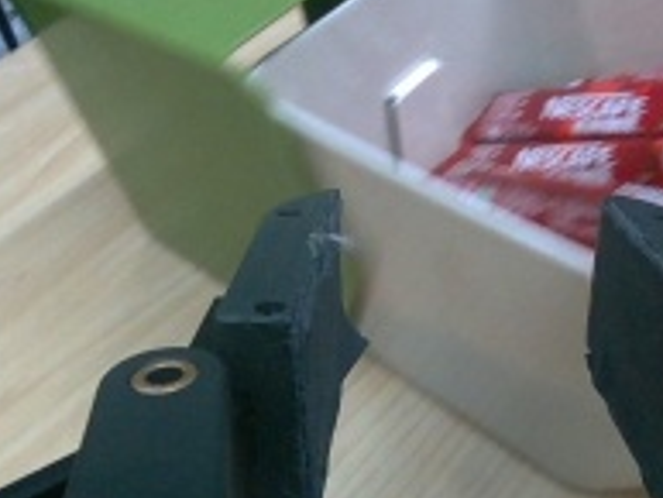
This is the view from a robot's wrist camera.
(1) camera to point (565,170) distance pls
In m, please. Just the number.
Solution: 0.226
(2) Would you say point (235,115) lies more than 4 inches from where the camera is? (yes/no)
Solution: yes
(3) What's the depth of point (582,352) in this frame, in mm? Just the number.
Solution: 158
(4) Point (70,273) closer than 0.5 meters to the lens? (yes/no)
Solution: yes
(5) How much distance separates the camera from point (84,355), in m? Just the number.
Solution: 0.305
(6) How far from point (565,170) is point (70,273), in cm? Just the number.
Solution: 22.1
